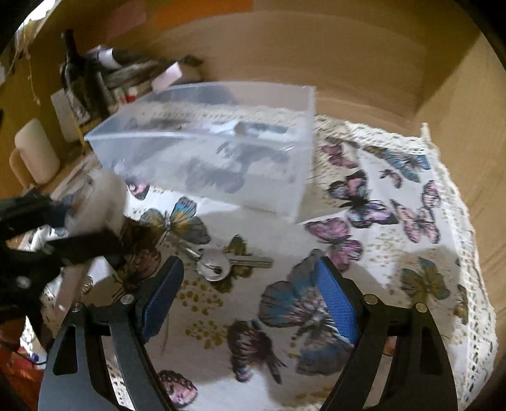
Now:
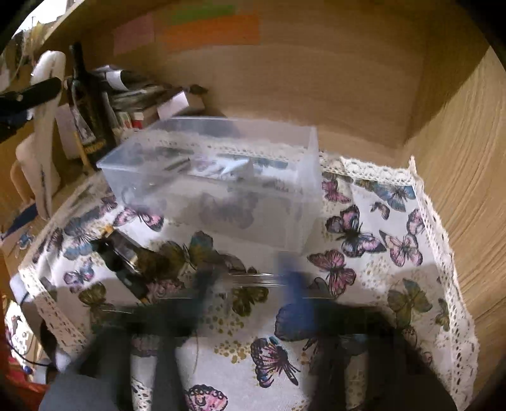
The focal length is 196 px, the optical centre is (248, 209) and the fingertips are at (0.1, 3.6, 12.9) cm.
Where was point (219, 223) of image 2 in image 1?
[207, 188]
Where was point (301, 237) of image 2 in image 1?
[298, 201]
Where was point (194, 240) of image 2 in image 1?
[177, 206]
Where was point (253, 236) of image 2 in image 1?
[242, 201]
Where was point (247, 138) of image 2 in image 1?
[244, 104]
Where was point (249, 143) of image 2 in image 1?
[247, 109]
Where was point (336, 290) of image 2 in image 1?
[339, 265]
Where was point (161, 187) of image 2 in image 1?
[151, 156]
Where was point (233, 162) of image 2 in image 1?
[225, 124]
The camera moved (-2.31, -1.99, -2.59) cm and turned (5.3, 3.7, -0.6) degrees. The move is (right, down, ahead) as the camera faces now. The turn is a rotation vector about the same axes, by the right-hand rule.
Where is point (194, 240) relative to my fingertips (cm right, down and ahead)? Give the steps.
Match in image 1: (177, 206)
Lens distortion: small
Corrected for the turn = (177, 206) rotated by (-5.3, -3.7, 0.6) degrees = (162, 223)
Parallax in x = 162 - 194 = -32 px
Pixels from centre = 162 - 248 = -86 px
Depth = (focal length * move right - pixels from centre * move ahead) / parallax = (196 * (-2.31) - (-86) * (-2.59)) / (-32) = (-452.76 - 222.74) / (-32) = -675.5 / (-32) = 21.1 cm
Right of the camera ~ -6.0 cm
Down from the camera ~ 3.4 cm
From the fingertips = (right, down, depth) - fingertips = (-6.0, 3.4, 21.1) - (0.1, 3.6, 12.9) = (-6.1, -0.2, 8.2) cm
Would the fingertips close on that exact spot? no
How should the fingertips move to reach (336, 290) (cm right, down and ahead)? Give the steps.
Match in image 1: (339, 265)
Lens distortion: too large to triangulate
Depth ~ 16.2 cm
Right of the camera ~ 8.5 cm
Down from the camera ~ 7.7 cm
From the fingertips = (right, down, depth) - fingertips = (8.5, 7.7, 16.2) - (0.1, 3.6, 12.9) = (8.4, 4.1, 3.3) cm
Would the fingertips close on that exact spot? no
